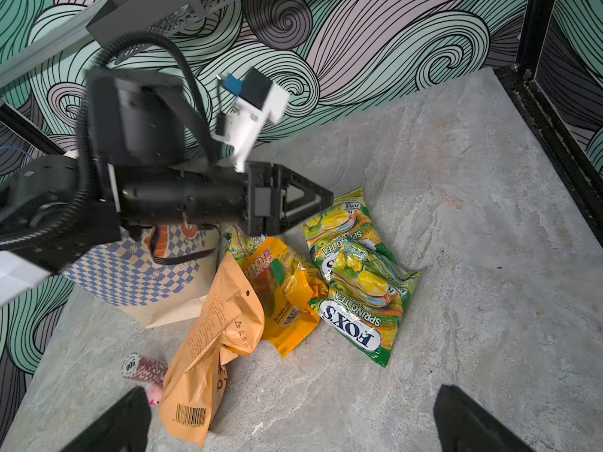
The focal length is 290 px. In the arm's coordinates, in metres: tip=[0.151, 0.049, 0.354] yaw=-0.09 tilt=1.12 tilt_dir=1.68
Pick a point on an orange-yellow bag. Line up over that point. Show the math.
Orange-yellow bag: pixel (282, 296)
Going straight down, the gripper lands at: (392, 440)
Error right in the picture ≈ -0.129 m
Error up in the picture ≈ 0.183 m
Picture right, in the arm's axes = (cos(yaw), sin(yaw)) = (cos(-0.09), sin(-0.09)) = (0.996, -0.090)
Picture up, in the arm's axes = (-sin(yaw), cos(yaw)) = (0.090, 0.996)
Move = error right · picture right + error up · picture up = -0.129 · (0.996, -0.090) + 0.183 · (0.090, 0.996) = (-0.112, 0.194) m
Target = tip + move = (0.151, 0.049) + (-0.112, 0.194) = (0.039, 0.243) m
Distance to move = √((-0.112)² + 0.194²) = 0.224 m
Lined up before moving (within 0.02 m)? 0.224 ≥ 0.02, so no
